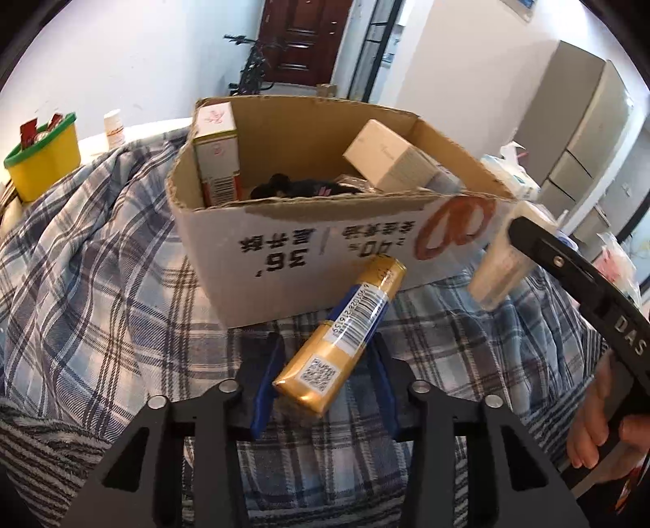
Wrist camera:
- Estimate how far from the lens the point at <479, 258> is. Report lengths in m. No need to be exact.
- 0.23 meters
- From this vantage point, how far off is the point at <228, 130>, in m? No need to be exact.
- 0.11 meters
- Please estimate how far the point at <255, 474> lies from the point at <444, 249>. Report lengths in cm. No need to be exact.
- 18 centimeters
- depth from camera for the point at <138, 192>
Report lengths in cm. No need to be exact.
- 16 centimeters
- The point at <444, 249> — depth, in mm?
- 155 millimeters
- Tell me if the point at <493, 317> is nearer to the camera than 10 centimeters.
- Nope
